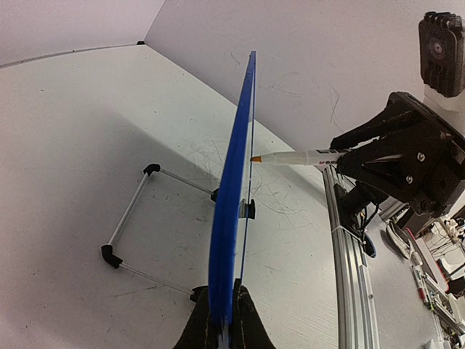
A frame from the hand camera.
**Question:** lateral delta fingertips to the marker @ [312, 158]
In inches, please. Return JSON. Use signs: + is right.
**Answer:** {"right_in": 2.1}

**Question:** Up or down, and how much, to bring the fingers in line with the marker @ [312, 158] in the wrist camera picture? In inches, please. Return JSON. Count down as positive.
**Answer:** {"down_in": -1.1}

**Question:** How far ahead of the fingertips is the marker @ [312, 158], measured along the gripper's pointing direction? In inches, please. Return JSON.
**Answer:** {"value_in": 3.1}

